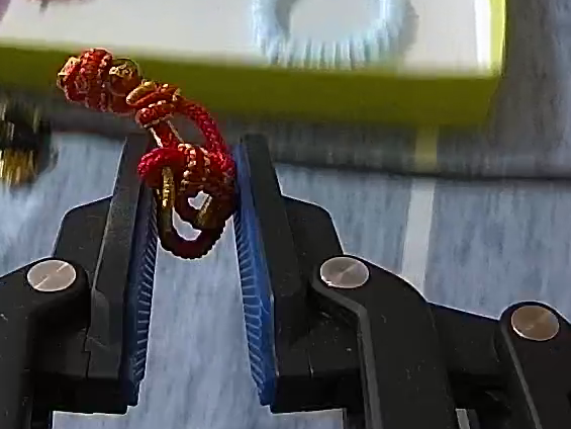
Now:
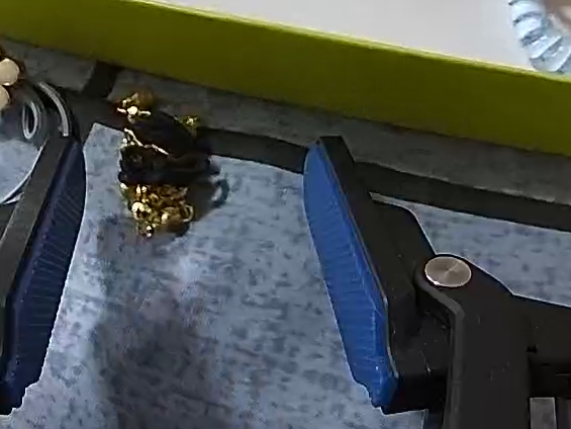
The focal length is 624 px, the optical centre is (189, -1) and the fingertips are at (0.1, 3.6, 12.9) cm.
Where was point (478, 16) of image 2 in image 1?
[232, 29]
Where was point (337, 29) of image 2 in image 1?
[134, 50]
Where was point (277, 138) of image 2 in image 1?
[92, 123]
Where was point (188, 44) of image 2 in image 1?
[39, 69]
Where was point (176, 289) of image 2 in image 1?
[23, 225]
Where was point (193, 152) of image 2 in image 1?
[37, 133]
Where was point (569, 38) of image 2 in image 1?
[299, 38]
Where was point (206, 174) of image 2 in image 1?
[46, 146]
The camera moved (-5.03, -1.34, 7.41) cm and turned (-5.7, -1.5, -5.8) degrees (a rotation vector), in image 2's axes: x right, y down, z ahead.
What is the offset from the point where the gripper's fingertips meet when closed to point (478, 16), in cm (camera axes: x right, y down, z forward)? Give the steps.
In image 1: (232, 29)
Lens distortion: too large to triangulate
Depth by eye: about 14.5 cm
Right of the camera: about 7.3 cm
Down from the camera: about 0.4 cm
Offset = (right, down, depth) - fingertips = (7.3, 0.4, 14.5) - (0.1, 3.6, 12.9) = (7.2, -3.2, 1.6) cm
Would the fingertips close on that exact spot? no
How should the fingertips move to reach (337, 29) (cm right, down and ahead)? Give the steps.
In image 1: (134, 50)
Lens distortion: small
Without the rotation = (134, 50) rotated by (5.7, 1.5, 5.8) degrees = (149, -17)
Parallax in x = 149 - 337 = -188 px
Pixels from centre = 149 - 189 = -40 px
Depth = (focal length * move right - pixels from centre * move ahead) / parallax = (624 * (-5.03) - (-40) * 7.41) / (-188) = (-3138.72 - (-296.4)) / (-188) = -2842.32 / (-188) = 15.1 cm
Right of the camera = (x - centre x) * depth / focal length = (337 - 189) * 15.1 / 624 = 3.6 cm
Down from the camera = (y - centre y) * depth / focal length = (29 - (-1)) * 15.1 / 624 = 0.7 cm
Offset = (right, down, depth) - fingertips = (3.6, 0.7, 15.1) - (0.1, 3.6, 12.9) = (3.5, -2.9, 2.2) cm
Would the fingertips close on that exact spot? no
